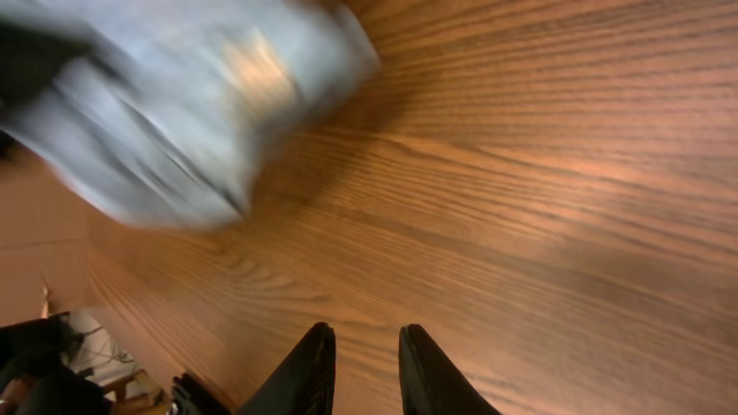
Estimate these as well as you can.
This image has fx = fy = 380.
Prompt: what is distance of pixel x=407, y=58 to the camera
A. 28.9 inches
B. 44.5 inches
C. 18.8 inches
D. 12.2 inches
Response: D.

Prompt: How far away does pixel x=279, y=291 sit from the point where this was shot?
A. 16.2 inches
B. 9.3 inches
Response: A.

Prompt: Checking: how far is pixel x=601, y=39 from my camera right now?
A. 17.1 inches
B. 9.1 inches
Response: B.

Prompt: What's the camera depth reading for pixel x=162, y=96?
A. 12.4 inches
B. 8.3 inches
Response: B.

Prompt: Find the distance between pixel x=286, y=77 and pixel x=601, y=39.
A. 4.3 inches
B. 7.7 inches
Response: B.

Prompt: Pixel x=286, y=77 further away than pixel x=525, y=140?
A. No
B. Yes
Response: A.

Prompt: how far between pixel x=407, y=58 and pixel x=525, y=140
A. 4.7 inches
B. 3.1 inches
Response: A.

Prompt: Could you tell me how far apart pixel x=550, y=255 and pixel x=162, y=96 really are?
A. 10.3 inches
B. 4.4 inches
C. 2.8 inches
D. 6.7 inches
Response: A.

